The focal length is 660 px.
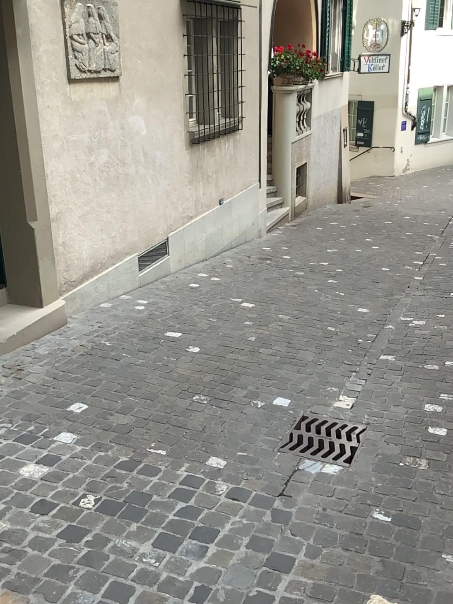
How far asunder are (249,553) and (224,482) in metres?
0.52

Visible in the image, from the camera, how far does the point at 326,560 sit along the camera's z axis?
2.48 meters

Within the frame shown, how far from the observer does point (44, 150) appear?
15.9ft

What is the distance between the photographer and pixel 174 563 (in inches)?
95.7

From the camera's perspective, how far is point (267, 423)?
362 centimetres

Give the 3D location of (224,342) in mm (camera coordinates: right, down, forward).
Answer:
(-16, 297, 4841)

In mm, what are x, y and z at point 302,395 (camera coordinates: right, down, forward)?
(457, 566, 4021)

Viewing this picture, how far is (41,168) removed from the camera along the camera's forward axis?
4756 millimetres

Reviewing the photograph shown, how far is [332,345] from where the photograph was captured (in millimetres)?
4882

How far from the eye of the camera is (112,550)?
248 cm

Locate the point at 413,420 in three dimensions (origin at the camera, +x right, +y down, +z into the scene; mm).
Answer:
(1043, 659, 3694)

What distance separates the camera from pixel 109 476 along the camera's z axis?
2.98 metres

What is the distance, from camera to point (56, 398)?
3762 mm
